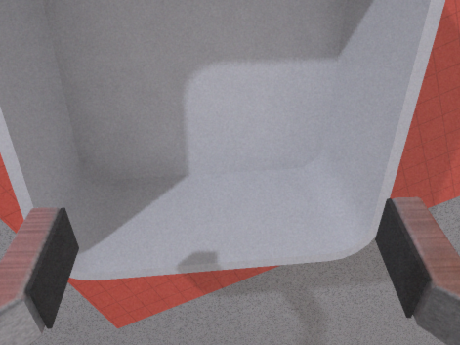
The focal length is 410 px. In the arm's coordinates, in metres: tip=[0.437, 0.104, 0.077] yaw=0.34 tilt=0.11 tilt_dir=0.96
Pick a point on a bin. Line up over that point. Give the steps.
Bin: pixel (199, 79)
Where the gripper would land: (202, 75)
Gap right in the picture ≈ -0.002 m
Gap up in the picture ≈ -0.002 m
Picture right, in the arm's axes = (cos(yaw), sin(yaw)) = (cos(0.34), sin(0.34)) = (0.943, 0.333)
Picture up, in the arm's axes = (-sin(yaw), cos(yaw)) = (-0.333, 0.943)
Move = gap right × picture right + gap up × picture up = -0.002 × (0.943, 0.333) + (-0.002) × (-0.333, 0.943) = (-0.001, -0.003) m
New position = tip + move = (0.437, 0.104) + (-0.001, -0.003) = (0.436, 0.101) m
Distance to move = √((-0.001)² + (-0.003)²) = 0.003 m
Lined up to begin with (within 0.02 m)? 0.003 < 0.02, so yes
